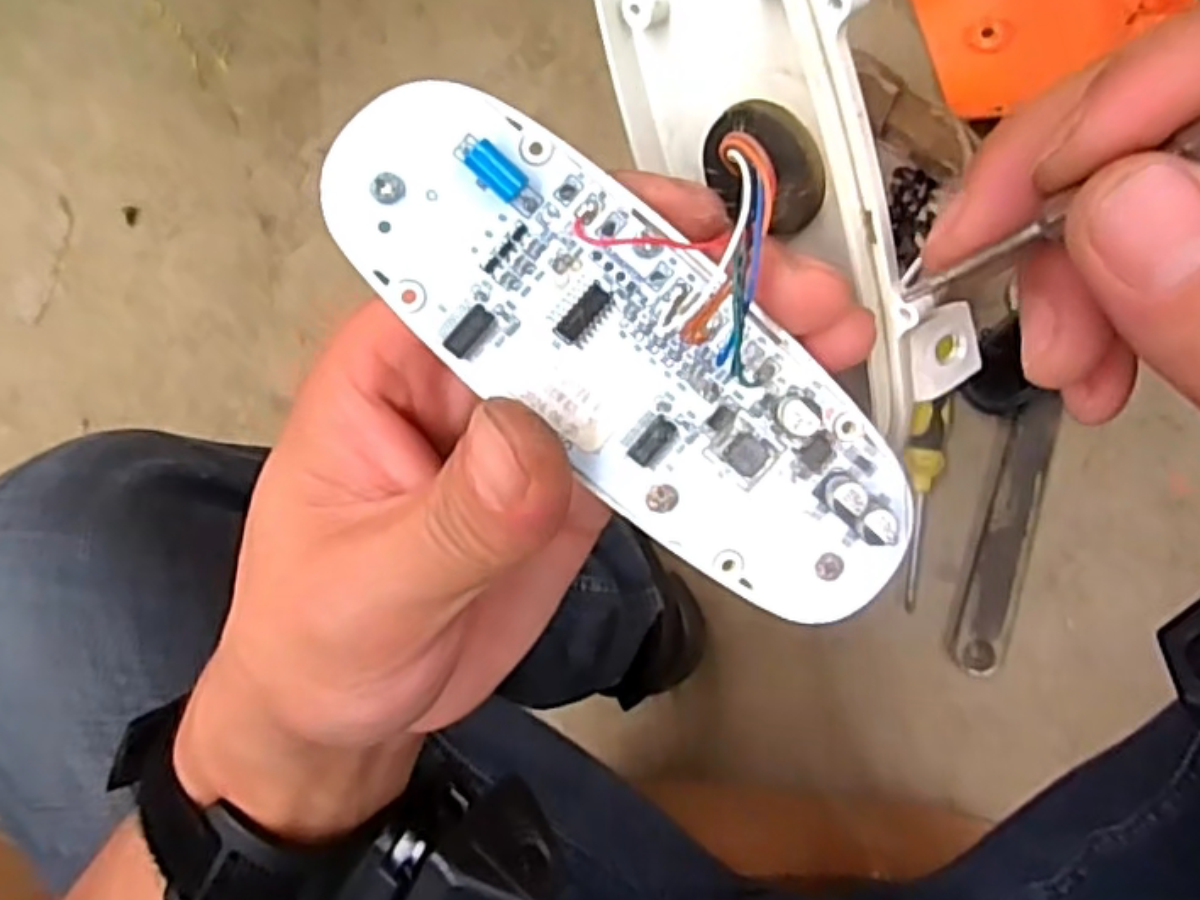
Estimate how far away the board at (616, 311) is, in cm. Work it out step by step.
Edge pixels: (351, 120), (891, 582)
Physical size ≈ 11.7 cm
Size in the image = √((891 - 351)² + (582 - 120)²) = 711 px
Focal length ≈ 950 px
Depth = focal length × physical size / size in the image = 950 × 11.7 / 711 = 15.6 cm
